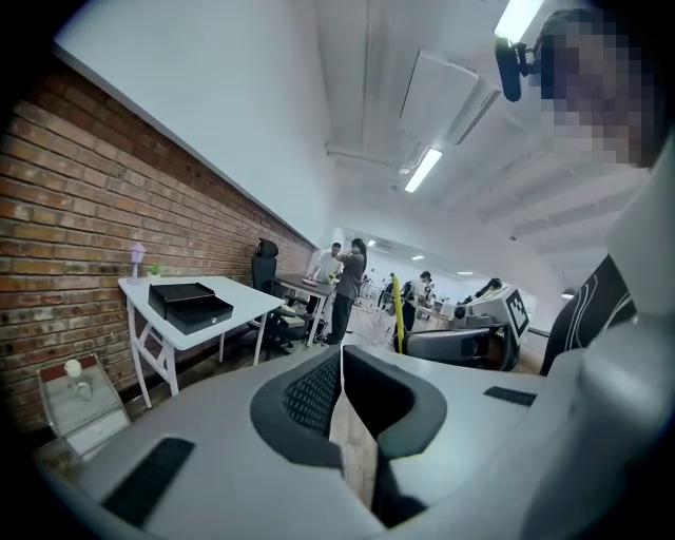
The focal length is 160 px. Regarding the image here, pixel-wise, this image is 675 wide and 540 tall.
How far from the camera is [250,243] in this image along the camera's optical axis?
138.4 cm

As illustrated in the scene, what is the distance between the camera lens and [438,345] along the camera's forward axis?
0.430 feet

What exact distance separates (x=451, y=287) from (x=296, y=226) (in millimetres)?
4733

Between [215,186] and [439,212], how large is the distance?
4.172 meters

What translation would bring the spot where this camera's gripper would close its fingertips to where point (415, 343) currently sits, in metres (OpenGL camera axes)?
(0.068, -0.020, -0.029)

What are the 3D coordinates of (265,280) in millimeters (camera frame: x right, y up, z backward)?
(-659, -101, -1368)

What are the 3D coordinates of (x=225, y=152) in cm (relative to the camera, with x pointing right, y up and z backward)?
(-62.6, 64.9, -65.5)

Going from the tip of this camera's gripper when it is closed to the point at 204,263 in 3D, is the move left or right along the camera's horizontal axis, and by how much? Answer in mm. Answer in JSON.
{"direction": "left", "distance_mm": 928}

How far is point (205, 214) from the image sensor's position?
810 mm

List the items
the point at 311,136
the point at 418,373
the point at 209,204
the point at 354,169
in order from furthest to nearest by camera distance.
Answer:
the point at 354,169 > the point at 311,136 > the point at 209,204 > the point at 418,373

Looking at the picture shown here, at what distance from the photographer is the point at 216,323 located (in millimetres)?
485

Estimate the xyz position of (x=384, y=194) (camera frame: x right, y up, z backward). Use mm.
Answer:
(1086, 1740, -3440)

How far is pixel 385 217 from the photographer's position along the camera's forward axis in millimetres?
3519

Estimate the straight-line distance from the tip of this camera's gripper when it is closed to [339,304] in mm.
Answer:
2060

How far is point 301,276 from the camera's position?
277.8 centimetres

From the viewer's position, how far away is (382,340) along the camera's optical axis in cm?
303.7

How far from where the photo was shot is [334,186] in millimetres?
3338

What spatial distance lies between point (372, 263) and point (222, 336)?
408.3 centimetres

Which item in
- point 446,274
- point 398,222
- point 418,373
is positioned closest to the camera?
point 418,373

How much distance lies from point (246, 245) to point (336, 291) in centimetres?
128.4

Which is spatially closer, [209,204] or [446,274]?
[209,204]

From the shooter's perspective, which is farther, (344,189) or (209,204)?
(344,189)

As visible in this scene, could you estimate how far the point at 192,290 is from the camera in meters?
0.517

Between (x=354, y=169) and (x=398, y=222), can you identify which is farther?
(x=398, y=222)

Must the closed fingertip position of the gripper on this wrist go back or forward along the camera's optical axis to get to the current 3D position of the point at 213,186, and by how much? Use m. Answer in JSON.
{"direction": "forward", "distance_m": 0.683}

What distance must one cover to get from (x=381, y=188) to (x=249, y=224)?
299.5 cm

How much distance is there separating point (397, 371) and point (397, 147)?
2741 millimetres
